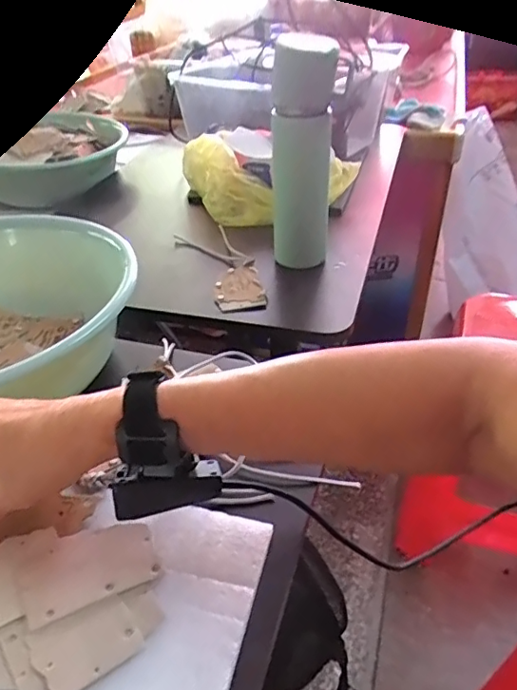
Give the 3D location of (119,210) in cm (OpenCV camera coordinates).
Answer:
(-28.0, -27.1, 109.4)

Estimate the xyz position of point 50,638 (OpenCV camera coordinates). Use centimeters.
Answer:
(-12.1, 17.2, 31.8)

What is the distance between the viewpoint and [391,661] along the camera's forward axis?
1022 millimetres

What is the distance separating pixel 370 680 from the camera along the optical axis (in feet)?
3.213

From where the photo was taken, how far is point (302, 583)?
2.620 ft

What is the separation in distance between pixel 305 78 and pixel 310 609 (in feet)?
2.326

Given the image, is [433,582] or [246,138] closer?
[246,138]

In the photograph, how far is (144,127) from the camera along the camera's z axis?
1.573 metres

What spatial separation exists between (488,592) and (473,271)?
100.8 centimetres

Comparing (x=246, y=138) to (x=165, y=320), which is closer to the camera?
(x=165, y=320)

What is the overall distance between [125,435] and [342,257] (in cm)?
49.8

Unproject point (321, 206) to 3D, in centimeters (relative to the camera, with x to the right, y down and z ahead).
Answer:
(7.7, -16.8, 66.0)

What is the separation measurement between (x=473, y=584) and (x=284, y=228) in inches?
34.68

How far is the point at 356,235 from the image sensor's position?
0.769 metres

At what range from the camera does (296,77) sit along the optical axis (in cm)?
59.5

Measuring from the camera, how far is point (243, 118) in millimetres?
955

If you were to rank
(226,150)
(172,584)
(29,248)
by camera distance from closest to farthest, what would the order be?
1. (172,584)
2. (29,248)
3. (226,150)

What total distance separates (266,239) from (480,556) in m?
0.864

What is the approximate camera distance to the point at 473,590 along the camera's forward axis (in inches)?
43.65

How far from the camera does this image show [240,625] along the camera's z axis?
0.327m

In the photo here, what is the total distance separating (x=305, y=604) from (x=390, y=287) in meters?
0.929

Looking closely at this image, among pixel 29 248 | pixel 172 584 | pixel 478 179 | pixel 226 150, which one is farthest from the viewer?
pixel 478 179

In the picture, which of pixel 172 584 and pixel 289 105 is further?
pixel 289 105
